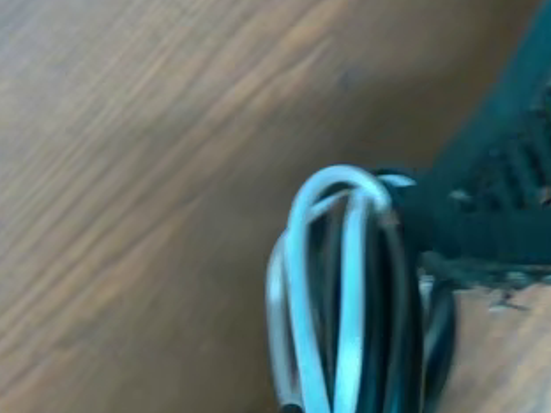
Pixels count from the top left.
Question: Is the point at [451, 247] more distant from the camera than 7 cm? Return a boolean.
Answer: true

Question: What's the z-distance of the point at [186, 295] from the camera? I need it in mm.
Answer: 281

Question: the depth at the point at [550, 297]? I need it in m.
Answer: 0.221

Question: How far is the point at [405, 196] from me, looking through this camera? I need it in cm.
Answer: 11.3

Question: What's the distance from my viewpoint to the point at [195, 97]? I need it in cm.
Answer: 32.1

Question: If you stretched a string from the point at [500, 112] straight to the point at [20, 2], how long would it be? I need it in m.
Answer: 0.384

